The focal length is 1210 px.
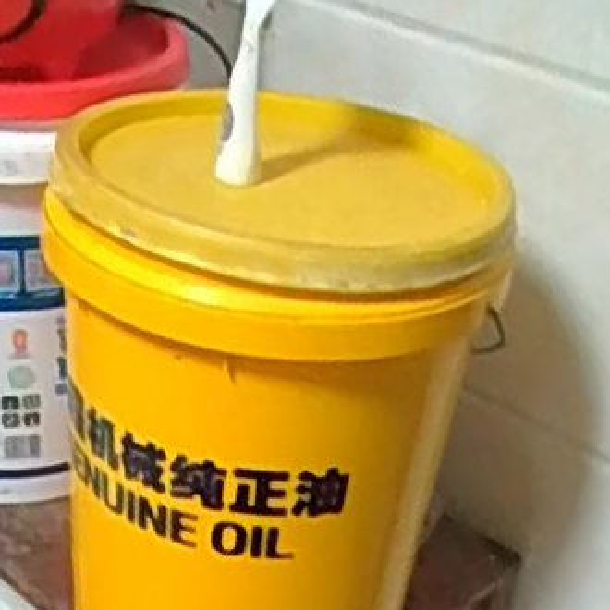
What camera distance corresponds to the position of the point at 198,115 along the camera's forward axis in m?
0.893

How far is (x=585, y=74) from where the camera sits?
938mm

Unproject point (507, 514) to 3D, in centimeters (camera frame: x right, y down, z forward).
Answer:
(19.0, 19.8, 114.3)

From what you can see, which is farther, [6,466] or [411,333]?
[6,466]

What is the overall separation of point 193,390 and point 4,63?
1.108ft

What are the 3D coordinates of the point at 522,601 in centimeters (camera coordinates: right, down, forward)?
(20.9, 28.7, 116.6)

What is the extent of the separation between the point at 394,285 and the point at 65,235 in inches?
8.57

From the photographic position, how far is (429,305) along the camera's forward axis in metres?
0.719

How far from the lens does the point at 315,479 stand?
77.2cm

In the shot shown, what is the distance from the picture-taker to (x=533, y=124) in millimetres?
993

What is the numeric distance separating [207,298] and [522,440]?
0.498m

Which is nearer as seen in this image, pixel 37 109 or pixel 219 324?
pixel 219 324

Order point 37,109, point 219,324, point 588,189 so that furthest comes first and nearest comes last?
1. point 588,189
2. point 37,109
3. point 219,324

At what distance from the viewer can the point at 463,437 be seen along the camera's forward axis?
1132 mm

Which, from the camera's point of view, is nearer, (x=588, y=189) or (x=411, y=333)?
(x=411, y=333)

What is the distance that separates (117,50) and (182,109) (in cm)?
11.7

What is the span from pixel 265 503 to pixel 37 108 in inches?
13.48

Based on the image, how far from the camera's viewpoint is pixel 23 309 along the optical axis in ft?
3.177

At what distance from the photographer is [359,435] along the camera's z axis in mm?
769

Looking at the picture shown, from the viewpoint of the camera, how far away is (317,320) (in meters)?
0.701

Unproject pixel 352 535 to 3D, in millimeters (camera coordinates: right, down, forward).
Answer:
(33, 159, 833)

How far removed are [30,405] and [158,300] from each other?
34.2 centimetres

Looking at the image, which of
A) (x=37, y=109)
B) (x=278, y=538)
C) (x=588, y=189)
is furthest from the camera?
(x=588, y=189)
